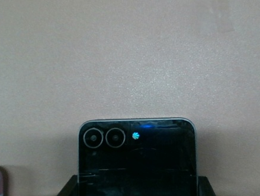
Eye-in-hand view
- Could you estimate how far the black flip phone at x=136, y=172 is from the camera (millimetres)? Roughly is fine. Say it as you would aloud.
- one hundred thirty millimetres
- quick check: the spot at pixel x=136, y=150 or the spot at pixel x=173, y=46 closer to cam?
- the spot at pixel x=136, y=150
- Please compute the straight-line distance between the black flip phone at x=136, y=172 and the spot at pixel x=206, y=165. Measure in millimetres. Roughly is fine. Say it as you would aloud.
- forty-eight millimetres
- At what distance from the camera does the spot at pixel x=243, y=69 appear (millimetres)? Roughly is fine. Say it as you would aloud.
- one hundred forty-four millimetres
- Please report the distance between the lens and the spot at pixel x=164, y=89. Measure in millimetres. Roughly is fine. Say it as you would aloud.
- one hundred fifty-one millimetres
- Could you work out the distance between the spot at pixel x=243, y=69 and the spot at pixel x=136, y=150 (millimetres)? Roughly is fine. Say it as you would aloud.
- eighty-seven millimetres
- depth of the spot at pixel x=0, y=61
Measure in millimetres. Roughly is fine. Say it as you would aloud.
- one hundred sixty-eight millimetres
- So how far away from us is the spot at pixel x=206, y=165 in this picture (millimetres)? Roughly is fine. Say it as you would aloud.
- one hundred forty-four millimetres
